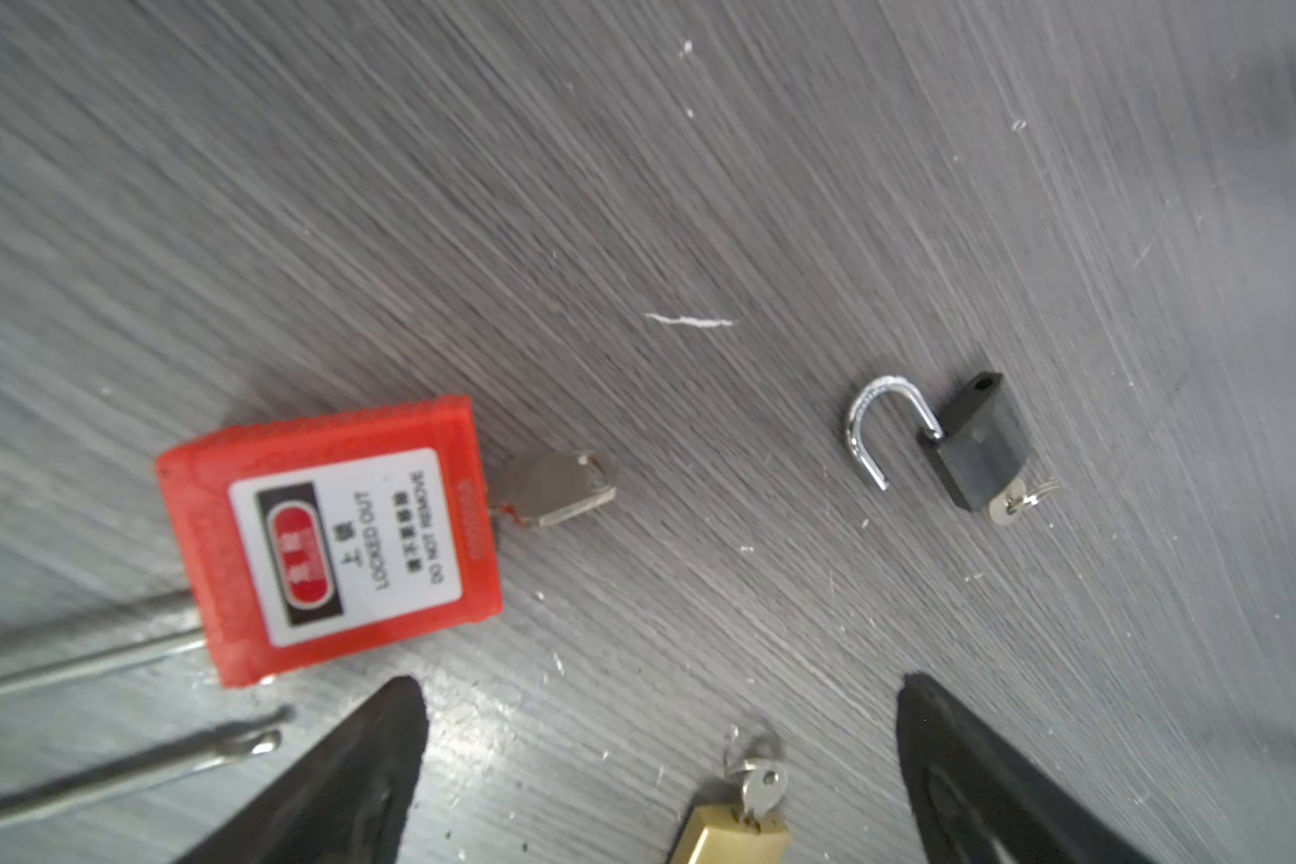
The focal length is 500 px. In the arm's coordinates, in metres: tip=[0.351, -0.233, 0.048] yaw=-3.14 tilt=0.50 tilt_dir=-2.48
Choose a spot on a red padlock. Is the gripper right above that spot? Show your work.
Red padlock: at (329, 537)
Spot straight below the gripper: (594, 615)
Gap right in the image ≈ -0.052 m
Gap up in the image ≈ 0.034 m
Image right, in the arm's axes = (cos(yaw), sin(yaw)) = (cos(-3.14), sin(-3.14)) = (-1.000, -0.002)
Image up, in the arm's axes = (-sin(yaw), cos(yaw)) = (0.002, -1.000)
Move = gap right × image right + gap up × image up = -0.052 × (-1.000, -0.002) + 0.034 × (0.002, -1.000) = (0.052, -0.034) m
Target = tip + move = (0.351, -0.233) + (0.052, -0.034) = (0.403, -0.267) m
Length of the move = √(0.052² + (-0.034)²) = 0.062 m
Lined up (within 0.02 m)? 0.062 ≥ 0.02, so no
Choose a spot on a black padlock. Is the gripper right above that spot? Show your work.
Black padlock: at (980, 448)
Spot straight below the gripper: (594, 615)
Gap right in the image ≈ 0.118 m
Gap up in the image ≈ 0.033 m
Image right, in the arm's axes = (cos(yaw), sin(yaw)) = (cos(-3.14), sin(-3.14)) = (-1.000, -0.002)
Image up, in the arm's axes = (-sin(yaw), cos(yaw)) = (0.002, -1.000)
Move = gap right × image right + gap up × image up = 0.118 × (-1.000, -0.002) + 0.033 × (0.002, -1.000) = (-0.118, -0.033) m
Target = tip + move = (0.351, -0.233) + (-0.118, -0.033) = (0.233, -0.266) m
Length of the move = √((-0.118)² + (-0.033)²) = 0.123 m
Lined up (within 0.02 m)? 0.123 ≥ 0.02, so no
